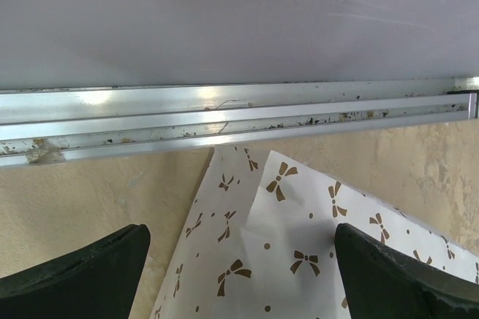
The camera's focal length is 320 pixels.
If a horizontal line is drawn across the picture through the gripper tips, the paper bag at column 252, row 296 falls below it.
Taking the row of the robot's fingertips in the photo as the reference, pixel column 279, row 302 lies below it.
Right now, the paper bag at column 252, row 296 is 0.032 meters from the gripper tips.
